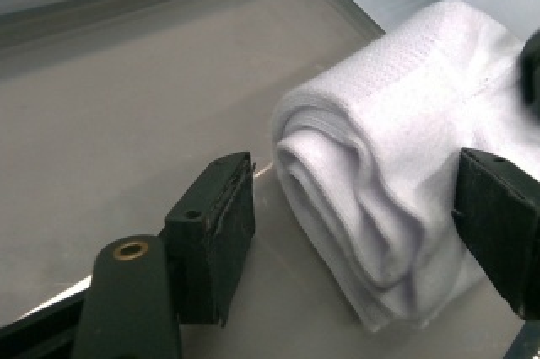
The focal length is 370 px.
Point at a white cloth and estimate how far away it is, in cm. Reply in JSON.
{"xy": [375, 125], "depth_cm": 8.6}
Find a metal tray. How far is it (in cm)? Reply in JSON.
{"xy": [124, 83], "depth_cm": 12.1}
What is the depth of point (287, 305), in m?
0.101
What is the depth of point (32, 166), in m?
0.101
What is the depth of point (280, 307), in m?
0.101
